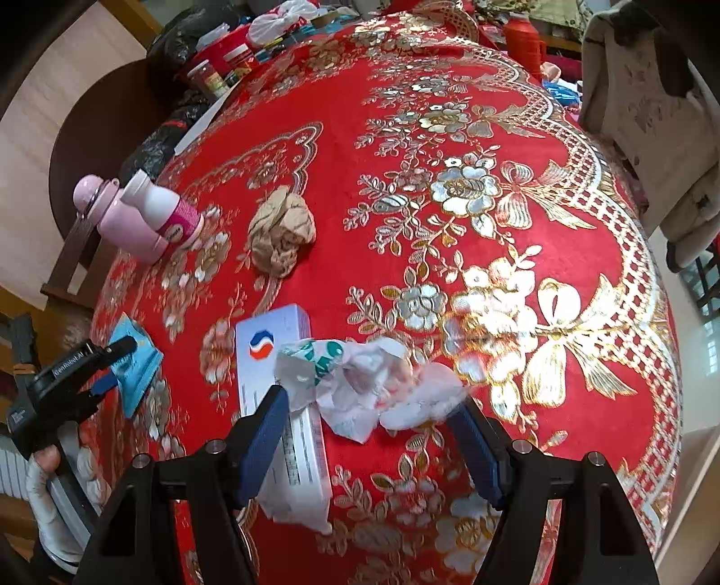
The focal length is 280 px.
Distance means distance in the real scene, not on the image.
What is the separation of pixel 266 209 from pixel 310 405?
0.408ft

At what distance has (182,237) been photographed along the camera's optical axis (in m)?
0.26

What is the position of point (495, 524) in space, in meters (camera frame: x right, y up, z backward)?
(0.064, -0.098, -0.095)

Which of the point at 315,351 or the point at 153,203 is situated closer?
the point at 315,351

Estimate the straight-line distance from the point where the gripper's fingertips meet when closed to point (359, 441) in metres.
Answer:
0.02

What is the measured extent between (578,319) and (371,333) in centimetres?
11.6

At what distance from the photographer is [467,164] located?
0.17 m

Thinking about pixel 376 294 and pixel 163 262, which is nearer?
pixel 376 294

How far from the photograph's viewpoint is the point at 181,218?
24.4cm

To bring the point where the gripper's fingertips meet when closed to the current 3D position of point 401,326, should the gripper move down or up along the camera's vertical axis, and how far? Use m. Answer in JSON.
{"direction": "up", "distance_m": 0.033}

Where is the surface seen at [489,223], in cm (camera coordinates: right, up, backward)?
(7.9, 6.0, -15.2)

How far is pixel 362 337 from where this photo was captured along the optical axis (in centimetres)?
15.5

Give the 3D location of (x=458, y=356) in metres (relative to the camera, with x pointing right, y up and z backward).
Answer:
(0.049, -0.018, -0.133)

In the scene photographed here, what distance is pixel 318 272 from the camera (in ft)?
0.60

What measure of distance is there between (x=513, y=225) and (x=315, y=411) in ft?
0.52

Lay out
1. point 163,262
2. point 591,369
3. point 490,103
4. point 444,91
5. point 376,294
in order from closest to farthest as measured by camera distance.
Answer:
point 591,369 → point 376,294 → point 490,103 → point 444,91 → point 163,262

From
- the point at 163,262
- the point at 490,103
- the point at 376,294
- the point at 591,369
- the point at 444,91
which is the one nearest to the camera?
the point at 591,369

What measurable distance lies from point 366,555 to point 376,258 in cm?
17.6

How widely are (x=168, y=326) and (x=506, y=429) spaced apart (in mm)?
297

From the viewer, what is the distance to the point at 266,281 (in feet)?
0.65

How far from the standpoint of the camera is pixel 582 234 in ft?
0.41

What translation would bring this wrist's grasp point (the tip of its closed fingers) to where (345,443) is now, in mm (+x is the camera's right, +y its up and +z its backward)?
(-9, -28, -7)

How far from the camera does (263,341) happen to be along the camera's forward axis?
0.15 m

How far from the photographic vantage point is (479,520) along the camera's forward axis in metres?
0.10

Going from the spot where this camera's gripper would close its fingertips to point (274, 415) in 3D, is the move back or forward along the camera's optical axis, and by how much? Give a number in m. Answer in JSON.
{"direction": "back", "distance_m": 0.029}

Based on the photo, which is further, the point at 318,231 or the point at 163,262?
the point at 163,262

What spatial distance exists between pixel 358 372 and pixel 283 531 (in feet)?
0.37
